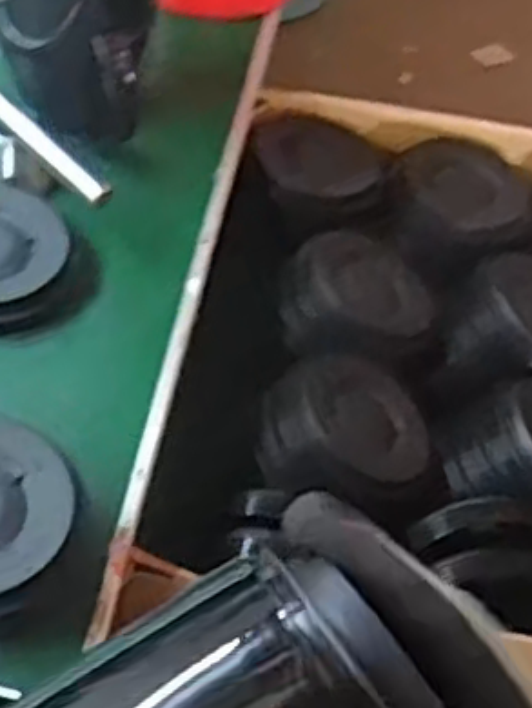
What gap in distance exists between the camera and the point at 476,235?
0.920 m

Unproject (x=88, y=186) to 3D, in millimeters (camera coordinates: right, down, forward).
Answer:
(-125, -117, 757)

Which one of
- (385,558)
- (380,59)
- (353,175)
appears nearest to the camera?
(385,558)

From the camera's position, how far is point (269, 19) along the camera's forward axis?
1001mm

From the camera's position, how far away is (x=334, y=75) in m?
2.082

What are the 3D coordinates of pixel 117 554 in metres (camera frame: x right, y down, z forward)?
(-0.091, 0.122, 0.649)

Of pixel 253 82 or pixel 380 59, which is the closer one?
pixel 253 82

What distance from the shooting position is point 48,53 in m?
0.800

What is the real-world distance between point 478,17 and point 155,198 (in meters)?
1.721

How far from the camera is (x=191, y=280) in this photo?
79.6 centimetres

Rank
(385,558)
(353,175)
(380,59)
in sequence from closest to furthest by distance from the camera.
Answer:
(385,558)
(353,175)
(380,59)

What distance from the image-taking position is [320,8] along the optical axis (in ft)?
7.703

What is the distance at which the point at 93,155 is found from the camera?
83.9cm

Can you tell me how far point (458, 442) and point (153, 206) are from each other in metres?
0.299

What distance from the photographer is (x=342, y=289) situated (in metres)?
0.855

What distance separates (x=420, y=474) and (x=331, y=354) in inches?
4.45

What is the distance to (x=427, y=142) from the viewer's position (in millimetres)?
962

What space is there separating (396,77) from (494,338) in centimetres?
135.9

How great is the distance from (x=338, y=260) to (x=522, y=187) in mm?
196

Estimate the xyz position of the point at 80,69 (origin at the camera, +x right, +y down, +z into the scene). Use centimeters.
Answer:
(-13.7, -20.8, 79.8)

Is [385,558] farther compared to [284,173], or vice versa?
[284,173]

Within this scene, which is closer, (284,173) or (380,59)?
(284,173)

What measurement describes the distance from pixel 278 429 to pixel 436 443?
135 millimetres
